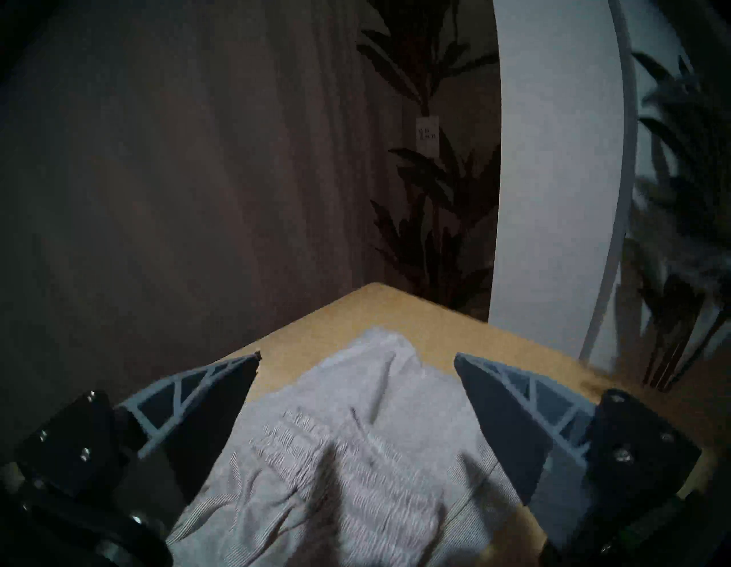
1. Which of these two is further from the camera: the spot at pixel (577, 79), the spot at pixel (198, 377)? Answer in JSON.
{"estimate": "spot at pixel (577, 79)"}
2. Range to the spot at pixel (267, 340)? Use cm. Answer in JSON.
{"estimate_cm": 42.5}
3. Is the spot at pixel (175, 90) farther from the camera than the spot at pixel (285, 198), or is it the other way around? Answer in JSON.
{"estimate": "spot at pixel (285, 198)"}
